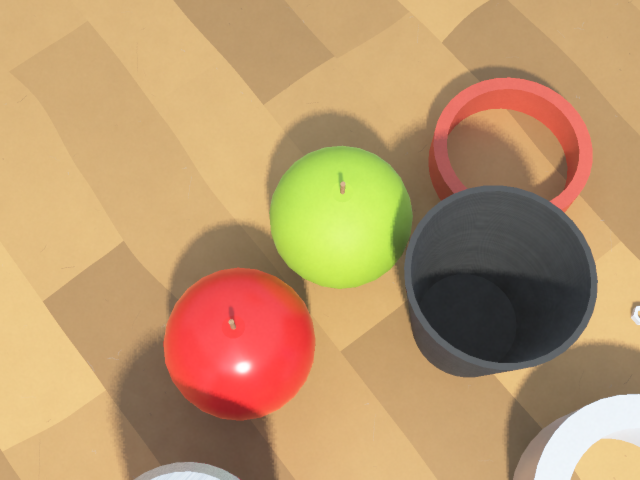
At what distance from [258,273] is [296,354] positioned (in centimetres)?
4.6

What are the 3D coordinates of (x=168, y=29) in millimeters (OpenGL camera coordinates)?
(-97, 135, -522)

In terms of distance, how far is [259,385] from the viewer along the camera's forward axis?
38.6 centimetres

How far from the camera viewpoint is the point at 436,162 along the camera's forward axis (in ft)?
1.525

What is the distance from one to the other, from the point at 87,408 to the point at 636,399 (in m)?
0.284

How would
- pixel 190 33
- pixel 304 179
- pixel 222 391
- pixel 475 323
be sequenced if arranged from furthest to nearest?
pixel 190 33 → pixel 475 323 → pixel 304 179 → pixel 222 391

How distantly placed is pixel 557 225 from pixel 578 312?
1.66 inches

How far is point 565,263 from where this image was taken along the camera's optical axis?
39.2 centimetres

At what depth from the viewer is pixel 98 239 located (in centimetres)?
47.5

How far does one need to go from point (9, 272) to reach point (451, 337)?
25.4cm

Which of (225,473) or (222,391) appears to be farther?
(222,391)

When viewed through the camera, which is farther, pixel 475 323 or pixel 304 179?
pixel 475 323

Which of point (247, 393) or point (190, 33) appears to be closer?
point (247, 393)

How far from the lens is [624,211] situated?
481mm

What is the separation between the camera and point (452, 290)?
460 mm

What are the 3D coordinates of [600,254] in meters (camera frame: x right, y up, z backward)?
(0.162, -0.008, -0.472)

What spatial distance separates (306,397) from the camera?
17.50 inches

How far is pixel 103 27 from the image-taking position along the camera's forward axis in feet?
1.715

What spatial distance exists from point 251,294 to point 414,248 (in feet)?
0.269

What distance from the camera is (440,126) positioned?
0.473 m

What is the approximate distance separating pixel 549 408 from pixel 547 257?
0.092 metres

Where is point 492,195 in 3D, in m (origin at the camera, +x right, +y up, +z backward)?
(0.082, 0.021, -0.386)

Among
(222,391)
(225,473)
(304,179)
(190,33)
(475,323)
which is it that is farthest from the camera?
(190,33)
